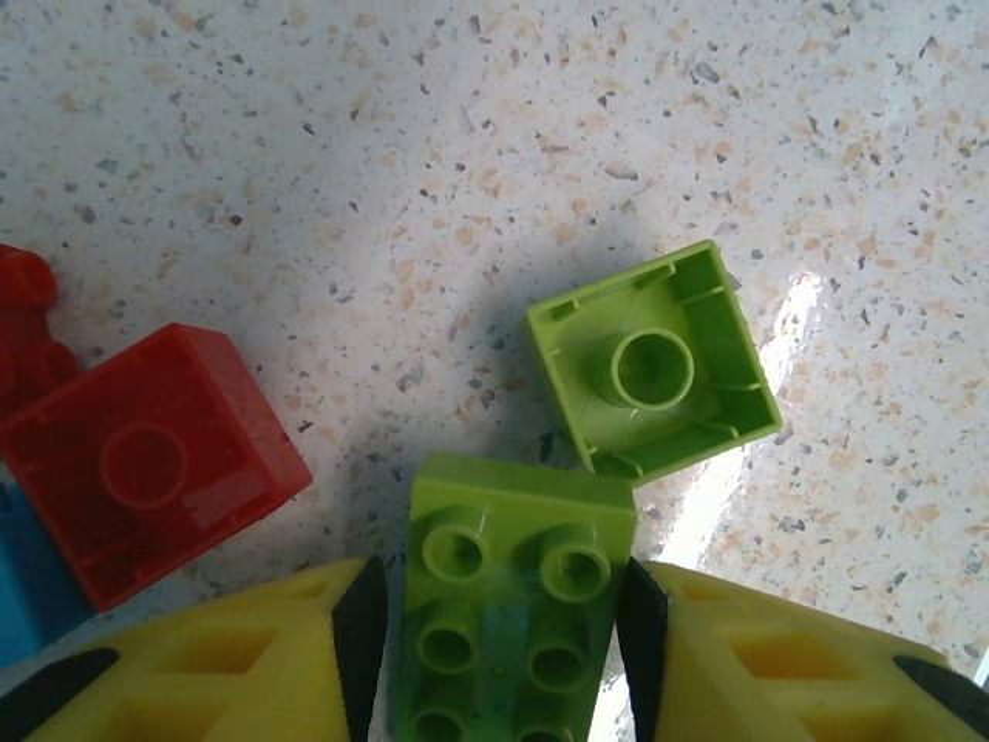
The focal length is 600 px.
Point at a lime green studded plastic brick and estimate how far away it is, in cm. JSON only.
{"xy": [516, 547], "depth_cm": 8.6}
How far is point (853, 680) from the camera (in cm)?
5.8
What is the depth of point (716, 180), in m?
0.117
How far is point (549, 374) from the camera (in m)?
0.098
